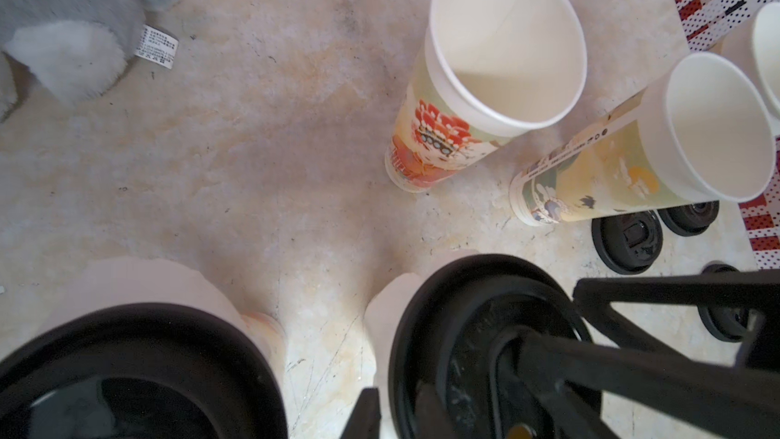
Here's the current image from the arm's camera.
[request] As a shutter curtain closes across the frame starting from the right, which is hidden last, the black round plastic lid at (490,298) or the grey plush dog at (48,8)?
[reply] the grey plush dog
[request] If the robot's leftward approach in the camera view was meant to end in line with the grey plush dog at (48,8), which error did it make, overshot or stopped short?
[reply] stopped short
